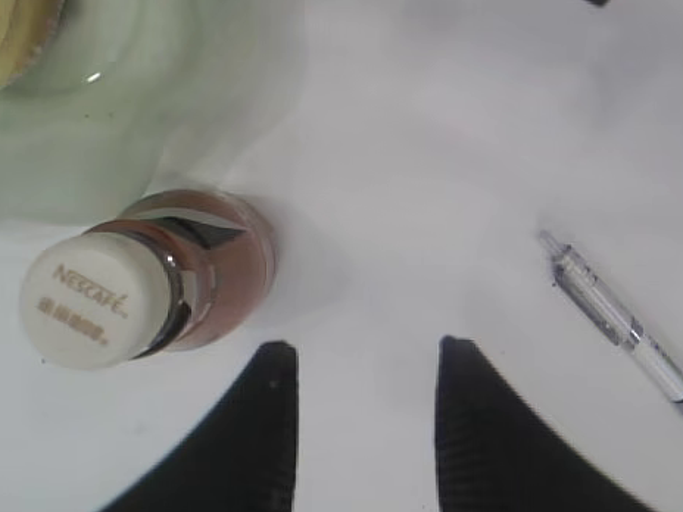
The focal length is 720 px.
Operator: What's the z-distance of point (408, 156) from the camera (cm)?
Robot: Around 32.9 centimeters.
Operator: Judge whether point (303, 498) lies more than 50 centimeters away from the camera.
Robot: no
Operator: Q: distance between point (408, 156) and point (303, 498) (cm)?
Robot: 16.2 centimeters
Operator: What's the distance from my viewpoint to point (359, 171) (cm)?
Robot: 32.9 centimeters from the camera.
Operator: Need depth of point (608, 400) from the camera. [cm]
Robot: Depth: 33.5 centimeters.
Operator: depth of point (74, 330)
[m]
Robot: I'd estimate 0.169 meters.
